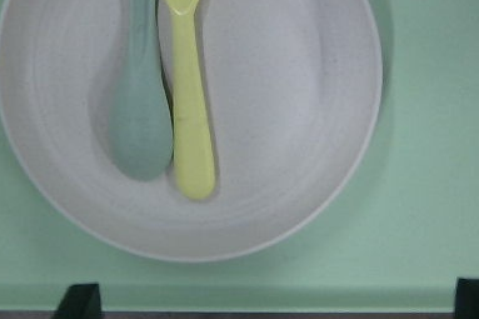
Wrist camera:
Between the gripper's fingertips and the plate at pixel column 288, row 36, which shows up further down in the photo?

the gripper's fingertips

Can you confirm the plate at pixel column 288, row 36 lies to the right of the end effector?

yes

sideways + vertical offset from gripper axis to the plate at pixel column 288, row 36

0.019 m right, 0.067 m up

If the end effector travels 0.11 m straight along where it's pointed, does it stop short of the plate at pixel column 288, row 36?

yes

